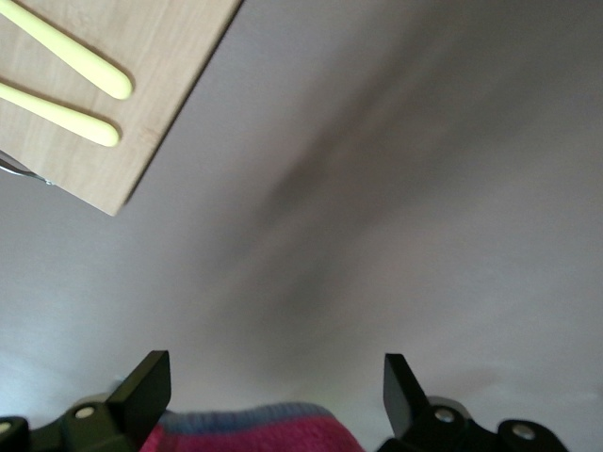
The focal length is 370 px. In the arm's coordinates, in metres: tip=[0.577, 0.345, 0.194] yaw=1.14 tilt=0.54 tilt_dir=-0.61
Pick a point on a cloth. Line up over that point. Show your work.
Cloth: at (284, 427)
Going straight down, the gripper lands at: (312, 159)
Error right in the image ~ 0.002 m
Error up in the image ~ -0.044 m
Image right, in the arm's axes = (cos(yaw), sin(yaw)) = (cos(1.14), sin(1.14)) = (0.418, 0.909)
Image up, in the arm's axes = (-sin(yaw), cos(yaw)) = (-0.909, 0.418)
Move = error right * image right + error up * image up = 0.002 * (0.418, 0.909) + (-0.044) * (-0.909, 0.418) = (0.041, -0.017) m
Goal = tip + move = (0.577, 0.345) + (0.041, -0.017) = (0.618, 0.328) m
Length of the move = sqrt(0.041**2 + (-0.017)**2) = 0.044 m
Lined up to begin with (within 0.02 m)? 0.044 >= 0.02, so no
